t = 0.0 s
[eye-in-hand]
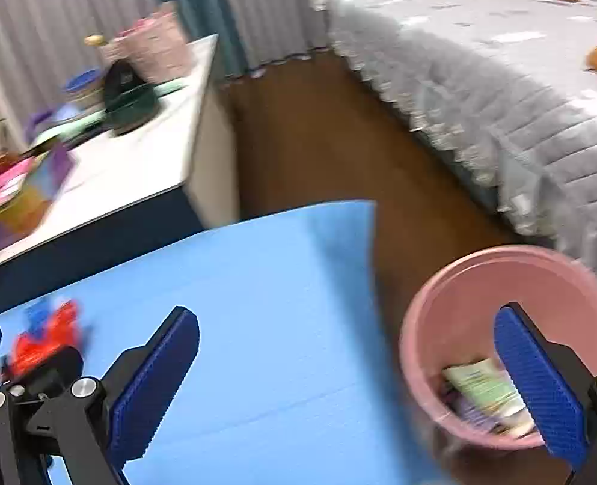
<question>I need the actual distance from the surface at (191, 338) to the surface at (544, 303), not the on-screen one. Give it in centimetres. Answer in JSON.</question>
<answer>{"value_cm": 47.0}</answer>
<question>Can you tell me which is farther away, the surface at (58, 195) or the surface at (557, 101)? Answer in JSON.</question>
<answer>{"value": "surface at (58, 195)"}</answer>
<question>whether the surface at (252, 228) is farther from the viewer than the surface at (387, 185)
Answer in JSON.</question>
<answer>{"value": false}</answer>
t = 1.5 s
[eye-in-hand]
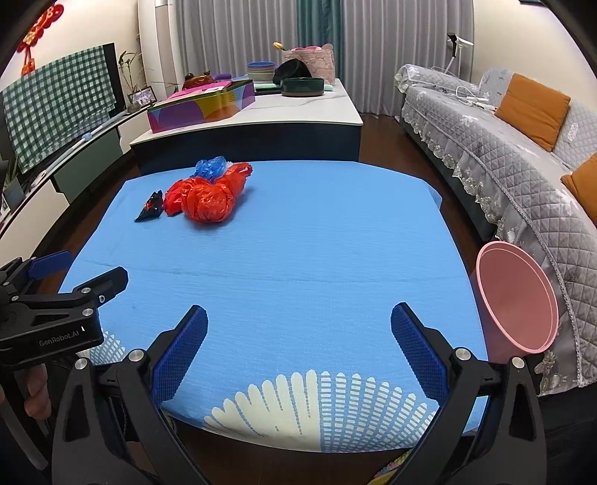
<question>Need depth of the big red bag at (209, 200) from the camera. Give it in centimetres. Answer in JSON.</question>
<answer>{"value_cm": 31.3}</answer>
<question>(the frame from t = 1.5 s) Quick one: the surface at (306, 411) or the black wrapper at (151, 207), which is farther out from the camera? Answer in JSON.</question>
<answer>{"value": "black wrapper at (151, 207)"}</answer>
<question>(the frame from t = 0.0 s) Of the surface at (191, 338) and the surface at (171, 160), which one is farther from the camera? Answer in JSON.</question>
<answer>{"value": "surface at (171, 160)"}</answer>
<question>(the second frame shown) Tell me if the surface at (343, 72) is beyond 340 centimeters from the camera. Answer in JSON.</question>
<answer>{"value": false}</answer>
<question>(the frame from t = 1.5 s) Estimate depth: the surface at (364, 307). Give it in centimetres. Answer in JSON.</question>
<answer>{"value_cm": 24.1}</answer>
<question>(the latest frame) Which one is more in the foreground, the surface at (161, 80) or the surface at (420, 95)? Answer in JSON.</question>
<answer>{"value": "surface at (420, 95)"}</answer>
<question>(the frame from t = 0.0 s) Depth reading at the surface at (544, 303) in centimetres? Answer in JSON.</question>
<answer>{"value_cm": 41.0}</answer>
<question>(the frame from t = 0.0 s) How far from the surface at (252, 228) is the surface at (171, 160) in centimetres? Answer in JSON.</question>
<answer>{"value_cm": 16.5}</answer>
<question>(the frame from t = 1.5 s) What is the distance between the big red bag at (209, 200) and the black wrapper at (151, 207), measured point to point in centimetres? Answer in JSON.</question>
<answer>{"value_cm": 15.3}</answer>
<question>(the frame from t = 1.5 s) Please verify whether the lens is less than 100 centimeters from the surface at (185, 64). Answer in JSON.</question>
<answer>{"value": false}</answer>
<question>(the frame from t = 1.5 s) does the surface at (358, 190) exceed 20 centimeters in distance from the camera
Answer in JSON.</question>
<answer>{"value": true}</answer>
